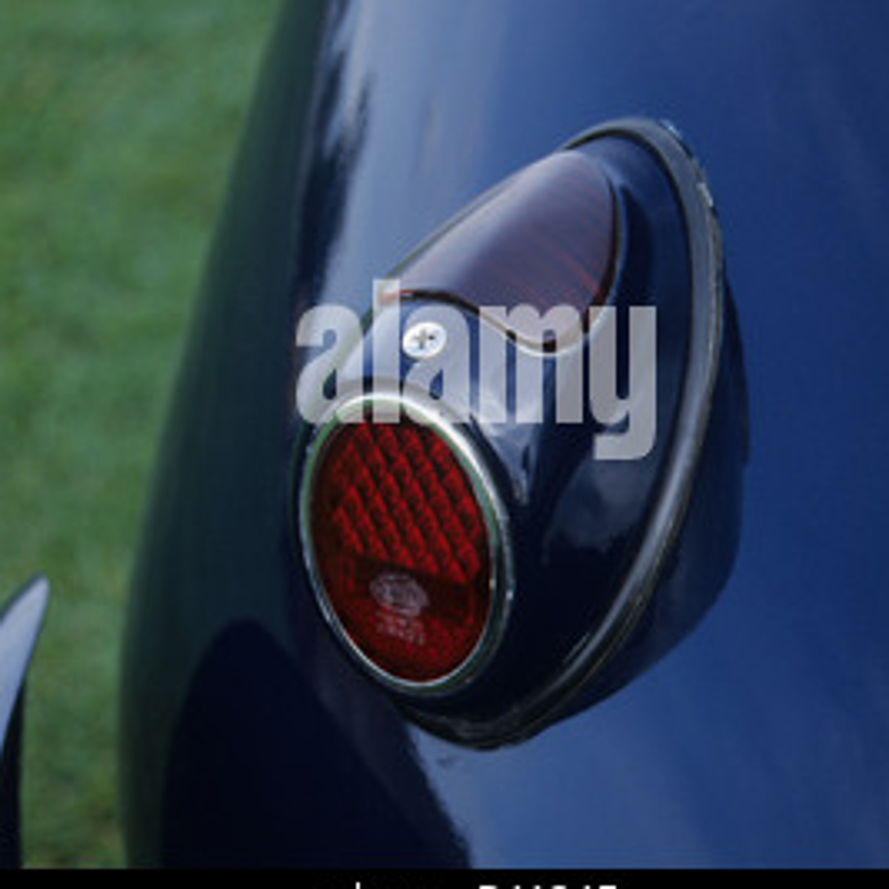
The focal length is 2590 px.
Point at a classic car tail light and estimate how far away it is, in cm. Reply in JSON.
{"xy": [531, 441], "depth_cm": 64.1}
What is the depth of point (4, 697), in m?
0.73
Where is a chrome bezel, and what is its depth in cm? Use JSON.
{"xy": [484, 501], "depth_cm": 64.2}
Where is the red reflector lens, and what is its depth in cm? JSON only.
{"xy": [401, 547], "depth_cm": 65.8}
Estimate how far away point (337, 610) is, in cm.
67.4
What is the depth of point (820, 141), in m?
0.67
